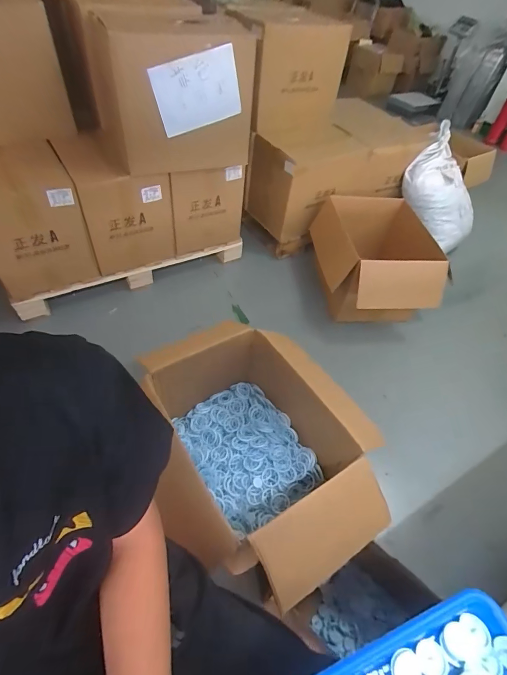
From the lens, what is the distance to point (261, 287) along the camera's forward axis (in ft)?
6.094

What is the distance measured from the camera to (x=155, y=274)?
1858 millimetres

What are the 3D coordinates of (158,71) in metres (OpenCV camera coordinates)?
(-0.319, -0.895, 1.185)

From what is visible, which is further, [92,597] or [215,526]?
[215,526]

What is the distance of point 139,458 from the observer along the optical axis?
1.060ft

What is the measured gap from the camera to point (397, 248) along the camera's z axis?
5.917 feet

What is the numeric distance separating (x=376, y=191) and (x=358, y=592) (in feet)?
6.615

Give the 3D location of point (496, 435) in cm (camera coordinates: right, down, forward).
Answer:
(119.4, 48.3, 173.2)

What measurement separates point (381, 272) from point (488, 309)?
788 mm

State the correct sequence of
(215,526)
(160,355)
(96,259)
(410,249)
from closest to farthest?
(215,526) → (160,355) → (96,259) → (410,249)

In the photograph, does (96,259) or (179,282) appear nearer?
(96,259)

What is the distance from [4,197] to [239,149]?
951 millimetres

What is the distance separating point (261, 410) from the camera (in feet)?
3.981

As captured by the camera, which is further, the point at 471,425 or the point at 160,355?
the point at 471,425

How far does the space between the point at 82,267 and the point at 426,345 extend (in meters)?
1.745

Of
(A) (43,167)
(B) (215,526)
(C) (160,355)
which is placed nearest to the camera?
(B) (215,526)

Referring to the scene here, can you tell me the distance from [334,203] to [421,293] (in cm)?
67.0

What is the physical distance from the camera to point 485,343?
1.787m

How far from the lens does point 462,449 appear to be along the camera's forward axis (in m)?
1.788

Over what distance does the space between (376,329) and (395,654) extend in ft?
5.215

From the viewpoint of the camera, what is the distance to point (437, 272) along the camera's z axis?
145.0cm

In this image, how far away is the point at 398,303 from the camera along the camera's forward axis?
1.526m

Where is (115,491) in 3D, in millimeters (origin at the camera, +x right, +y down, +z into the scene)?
(-120, 134, 307)
